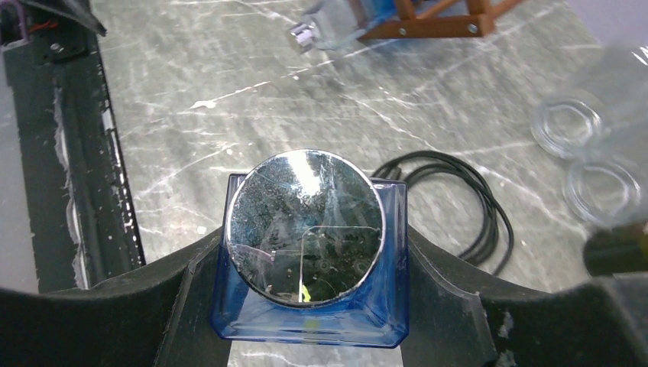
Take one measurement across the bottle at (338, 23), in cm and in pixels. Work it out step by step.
True size ≈ 13.2 cm
Edge pixels: (289, 29), (390, 17)
Size in pixels = √((390 − 289)² + (29 − 17)²) = 102 px
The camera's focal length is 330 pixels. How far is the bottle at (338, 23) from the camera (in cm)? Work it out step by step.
Depth = focal length × true size / size in pixels = 330 × 13.2 / 102 = 42.7 cm
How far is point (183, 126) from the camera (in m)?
0.45
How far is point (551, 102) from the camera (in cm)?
45.5
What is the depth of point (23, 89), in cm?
46.2
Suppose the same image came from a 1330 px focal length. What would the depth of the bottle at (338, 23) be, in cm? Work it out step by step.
Depth = focal length × true size / size in pixels = 1330 × 13.2 / 102 = 172.1 cm
